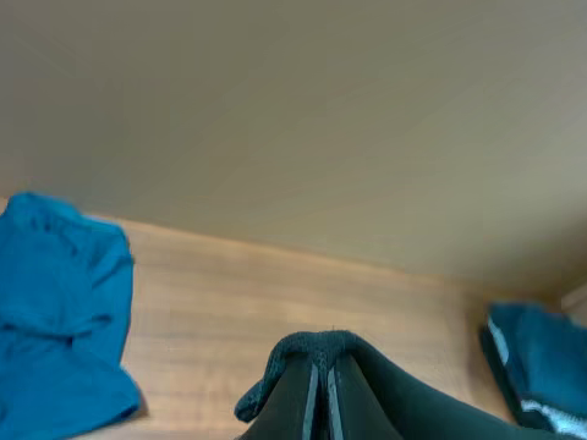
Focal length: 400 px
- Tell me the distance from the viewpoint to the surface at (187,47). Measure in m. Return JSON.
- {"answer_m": 0.556}
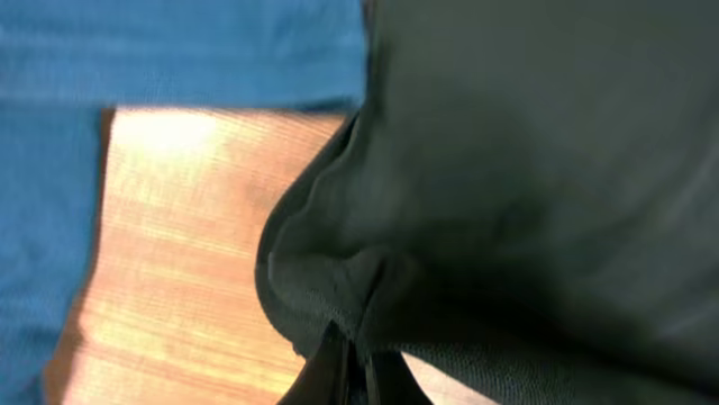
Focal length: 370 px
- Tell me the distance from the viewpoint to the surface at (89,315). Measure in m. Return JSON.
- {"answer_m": 0.184}
